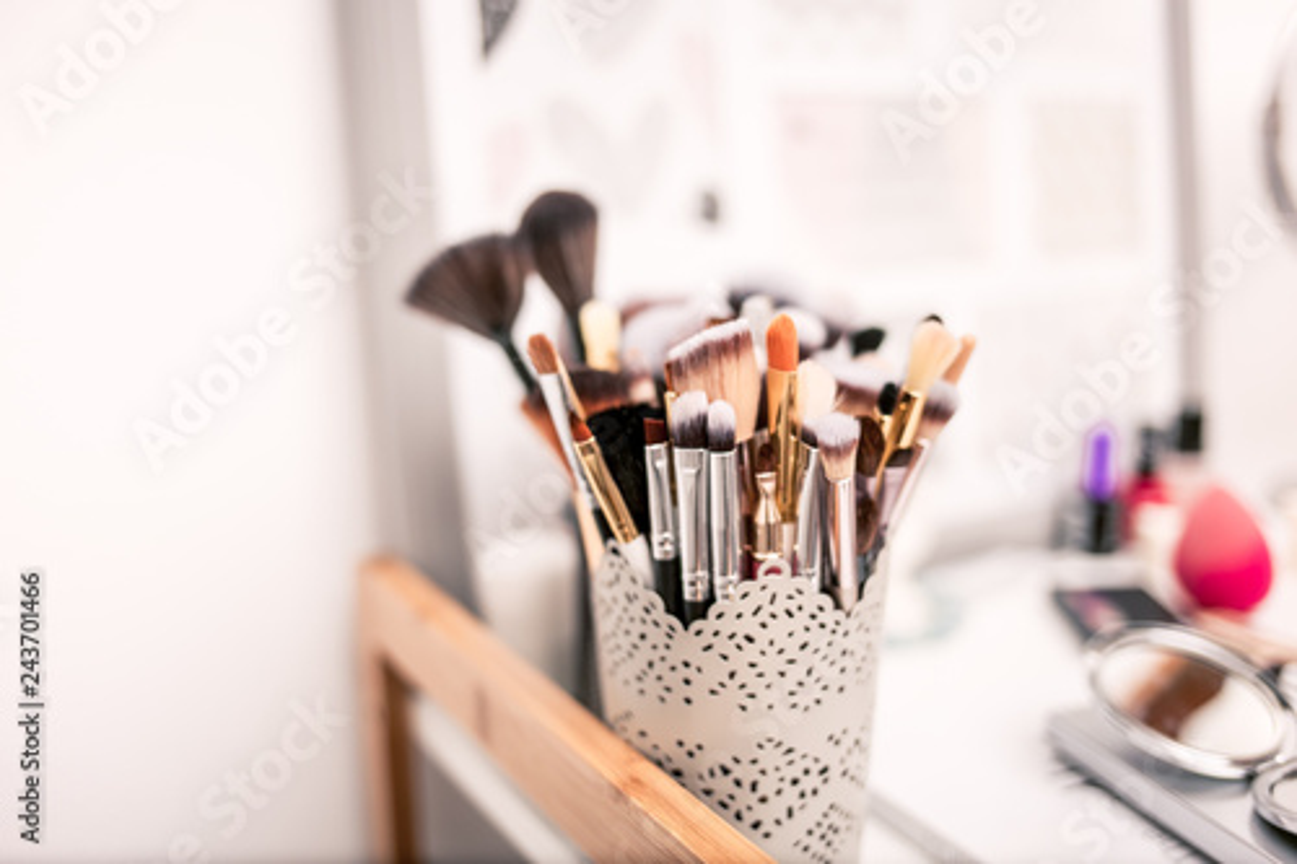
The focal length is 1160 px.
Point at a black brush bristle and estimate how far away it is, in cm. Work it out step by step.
Position in the image: (564, 247)
Edge pixels: (553, 193), (579, 341)
Apparent size = √((579 − 553)² + (341 − 193)²) = 150 px
Physical size ≈ 4.9 cm
Distance = focal length × physical size ÷ apparent size = 1160 × 4.9 ÷ 150 = 37.9 cm
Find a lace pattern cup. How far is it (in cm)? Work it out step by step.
Position in the image: (750, 704)
Edge pixels: (595, 574), (865, 797)
Apparent size = √((865 − 595)² + (797 − 574)²) = 350 px
Physical size ≈ 10.0 cm
Distance = focal length × physical size ÷ apparent size = 1160 × 10.0 ÷ 350 = 33.1 cm
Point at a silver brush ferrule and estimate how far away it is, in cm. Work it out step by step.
Position in the image: (725, 525)
Edge pixels: (722, 452), (725, 600)
Apparent size = √((725 − 722)² + (600 − 452)²) = 148 px
Physical size ≈ 4.1 cm
Distance = focal length × physical size ÷ apparent size = 1160 × 4.1 ÷ 148 = 32.1 cm
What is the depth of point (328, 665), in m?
0.509
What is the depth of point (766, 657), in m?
0.323
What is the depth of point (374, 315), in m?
0.486
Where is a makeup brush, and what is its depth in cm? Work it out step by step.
Position in the image: (691, 499)
Edge pixels: (691, 390), (696, 618)
Apparent size = √((696 − 691)² + (618 − 390)²) = 228 px
Physical size ≈ 6.4 cm
Distance = focal length × physical size ÷ apparent size = 1160 × 6.4 ÷ 228 = 32.6 cm
